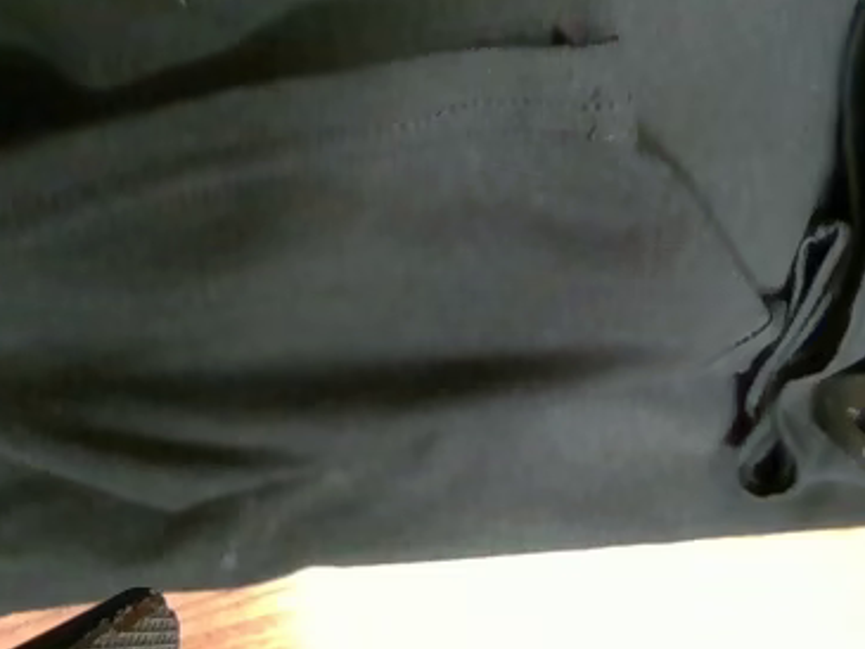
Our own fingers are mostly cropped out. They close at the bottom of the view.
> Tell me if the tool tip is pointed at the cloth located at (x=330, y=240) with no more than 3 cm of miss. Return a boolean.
False
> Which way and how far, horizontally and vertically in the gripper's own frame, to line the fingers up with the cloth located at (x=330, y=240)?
Left by 1.8 in and up by 0.9 in
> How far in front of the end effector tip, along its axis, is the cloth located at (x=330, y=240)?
3.5 in
